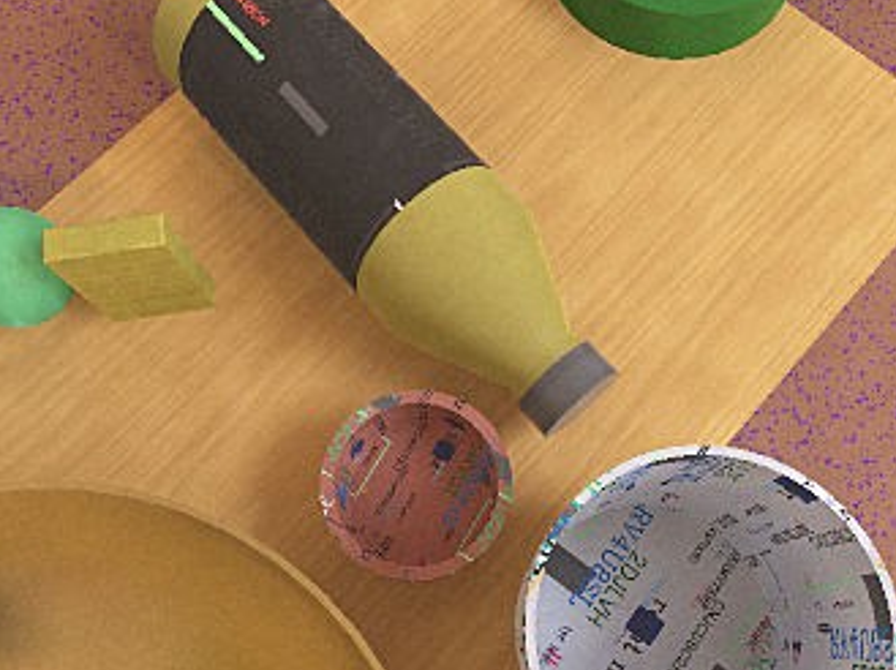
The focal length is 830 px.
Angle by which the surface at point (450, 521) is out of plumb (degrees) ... 90
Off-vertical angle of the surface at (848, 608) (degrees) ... 0
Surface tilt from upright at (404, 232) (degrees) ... 66
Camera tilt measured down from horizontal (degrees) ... 70
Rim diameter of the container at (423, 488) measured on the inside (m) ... 0.049
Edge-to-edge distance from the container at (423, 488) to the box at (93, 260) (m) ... 0.072
